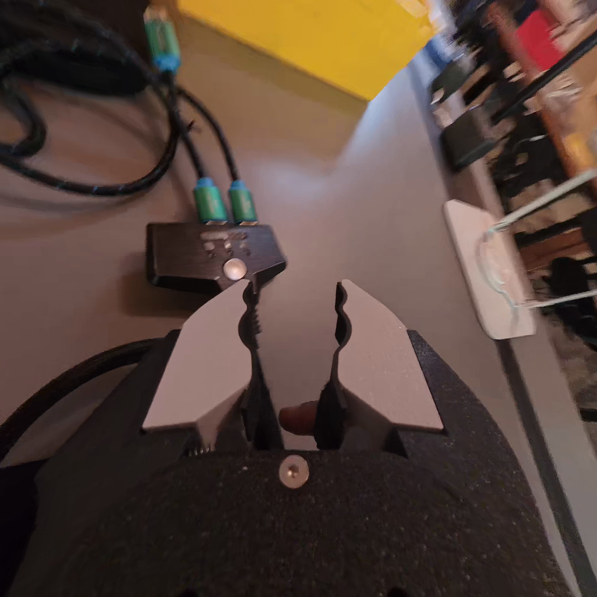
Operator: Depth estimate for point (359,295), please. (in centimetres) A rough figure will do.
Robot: 11
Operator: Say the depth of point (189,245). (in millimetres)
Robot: 157
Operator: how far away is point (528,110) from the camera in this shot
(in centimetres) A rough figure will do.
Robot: 138
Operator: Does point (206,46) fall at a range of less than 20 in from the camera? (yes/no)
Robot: Yes
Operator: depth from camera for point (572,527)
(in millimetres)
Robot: 309
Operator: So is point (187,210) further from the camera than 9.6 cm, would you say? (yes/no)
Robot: Yes
